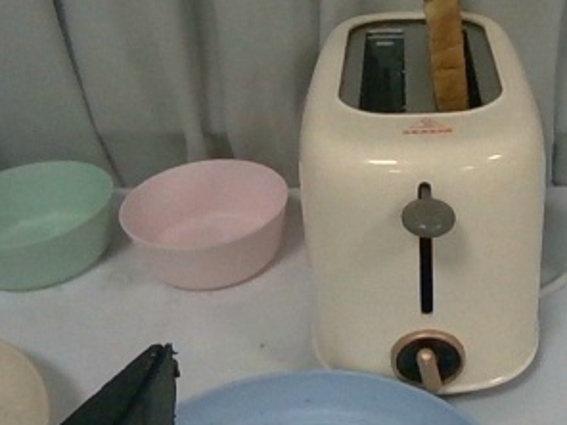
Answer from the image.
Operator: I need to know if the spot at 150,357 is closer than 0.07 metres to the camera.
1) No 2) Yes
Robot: 1
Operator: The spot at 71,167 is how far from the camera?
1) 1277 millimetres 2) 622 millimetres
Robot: 2
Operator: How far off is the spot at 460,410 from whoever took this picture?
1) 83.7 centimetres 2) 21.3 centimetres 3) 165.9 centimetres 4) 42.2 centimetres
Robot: 4
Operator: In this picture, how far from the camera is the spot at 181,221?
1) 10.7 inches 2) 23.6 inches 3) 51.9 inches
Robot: 2
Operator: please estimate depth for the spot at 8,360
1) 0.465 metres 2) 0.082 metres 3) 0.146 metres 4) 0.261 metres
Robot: 1
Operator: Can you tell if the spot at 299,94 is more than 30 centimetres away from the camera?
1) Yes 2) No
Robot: 1
